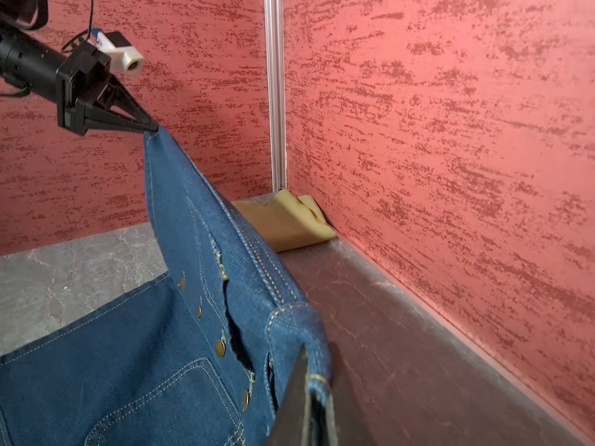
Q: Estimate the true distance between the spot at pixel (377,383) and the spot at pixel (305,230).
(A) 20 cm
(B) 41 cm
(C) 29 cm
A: C
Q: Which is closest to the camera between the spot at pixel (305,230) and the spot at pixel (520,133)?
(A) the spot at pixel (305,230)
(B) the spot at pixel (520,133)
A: B
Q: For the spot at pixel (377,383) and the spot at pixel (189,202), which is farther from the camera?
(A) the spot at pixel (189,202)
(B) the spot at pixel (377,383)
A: B
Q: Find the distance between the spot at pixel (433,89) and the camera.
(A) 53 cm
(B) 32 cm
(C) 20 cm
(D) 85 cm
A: B
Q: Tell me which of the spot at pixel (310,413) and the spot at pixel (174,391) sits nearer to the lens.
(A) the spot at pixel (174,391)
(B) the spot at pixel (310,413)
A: B
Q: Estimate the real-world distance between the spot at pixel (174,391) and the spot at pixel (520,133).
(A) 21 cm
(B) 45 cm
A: B
